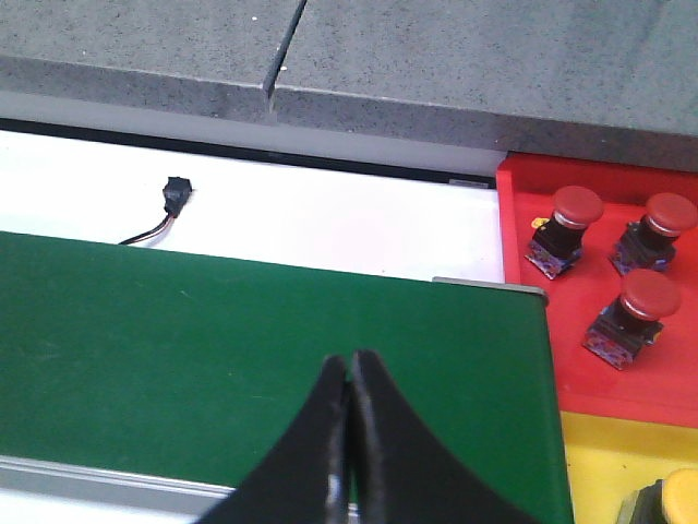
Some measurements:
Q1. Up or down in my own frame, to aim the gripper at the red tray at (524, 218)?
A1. Go down.

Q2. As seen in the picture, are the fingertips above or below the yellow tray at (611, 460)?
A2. In the picture, the fingertips are above the yellow tray at (611, 460).

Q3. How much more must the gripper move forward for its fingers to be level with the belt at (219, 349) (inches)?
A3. About 7.5 in.

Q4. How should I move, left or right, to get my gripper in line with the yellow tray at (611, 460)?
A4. Right, I think.

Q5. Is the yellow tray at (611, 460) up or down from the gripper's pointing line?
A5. Shift down.

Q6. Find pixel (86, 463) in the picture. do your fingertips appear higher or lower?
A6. The fingertips are higher in the picture.

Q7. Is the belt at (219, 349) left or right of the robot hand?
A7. Easy: left.

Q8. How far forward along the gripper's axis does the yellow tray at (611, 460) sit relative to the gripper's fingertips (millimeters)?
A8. 196 mm from the fingertips.

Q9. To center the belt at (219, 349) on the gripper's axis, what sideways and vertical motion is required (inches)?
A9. You'd move 3.2 in to the left and 4.0 in down.

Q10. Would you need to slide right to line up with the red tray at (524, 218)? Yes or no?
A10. yes

